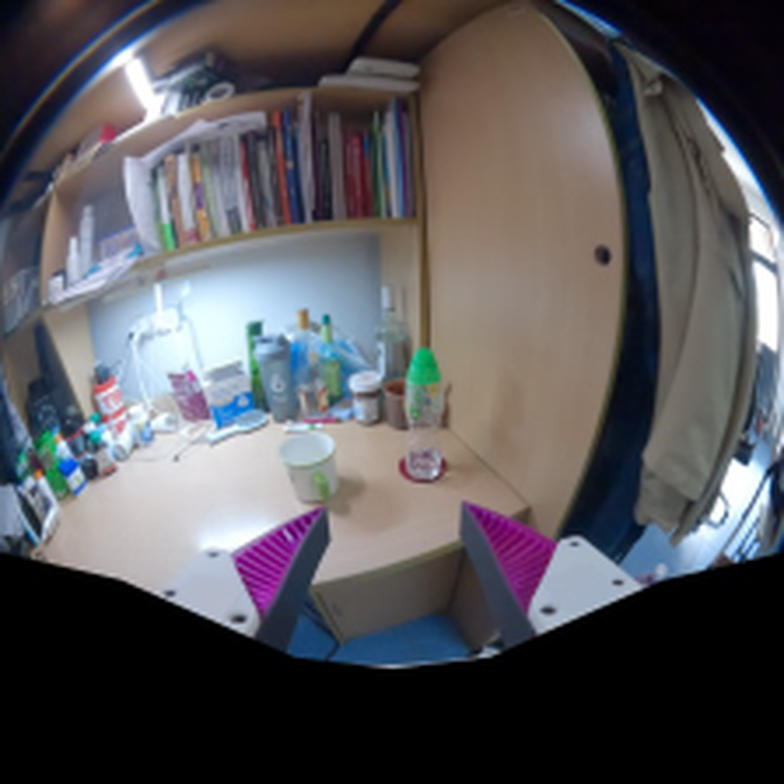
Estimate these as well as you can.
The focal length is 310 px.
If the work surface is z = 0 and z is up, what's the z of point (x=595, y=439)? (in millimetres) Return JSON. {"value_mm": 184}
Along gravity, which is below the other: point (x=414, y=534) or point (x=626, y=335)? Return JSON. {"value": "point (x=414, y=534)"}
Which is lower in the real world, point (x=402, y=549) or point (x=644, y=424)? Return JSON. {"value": "point (x=402, y=549)"}
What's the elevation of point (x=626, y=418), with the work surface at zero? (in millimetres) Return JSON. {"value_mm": 213}
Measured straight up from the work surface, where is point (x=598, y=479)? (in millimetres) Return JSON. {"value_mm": 112}
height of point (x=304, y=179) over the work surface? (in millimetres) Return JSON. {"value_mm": 564}
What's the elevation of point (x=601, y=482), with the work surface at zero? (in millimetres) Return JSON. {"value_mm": 104}
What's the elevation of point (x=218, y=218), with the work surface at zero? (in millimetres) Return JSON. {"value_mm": 509}
